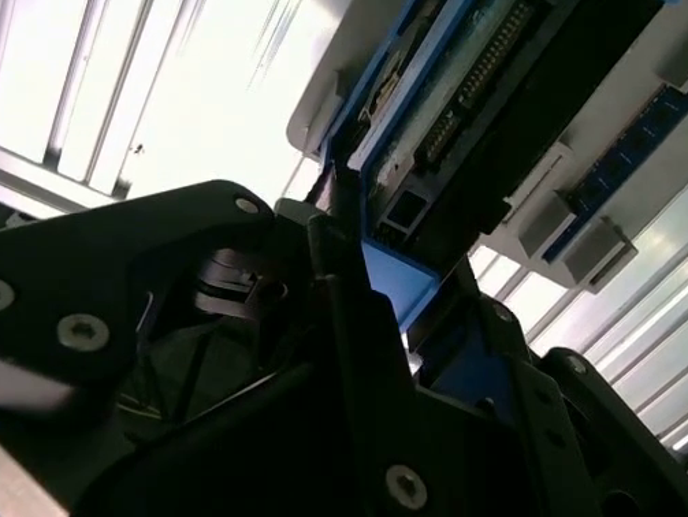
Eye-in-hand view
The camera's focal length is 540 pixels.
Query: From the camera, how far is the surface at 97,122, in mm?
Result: 293
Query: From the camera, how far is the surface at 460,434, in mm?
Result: 88
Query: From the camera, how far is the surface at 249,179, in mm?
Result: 310
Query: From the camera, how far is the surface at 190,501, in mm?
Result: 62
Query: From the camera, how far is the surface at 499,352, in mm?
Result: 111
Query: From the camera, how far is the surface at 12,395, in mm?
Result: 65
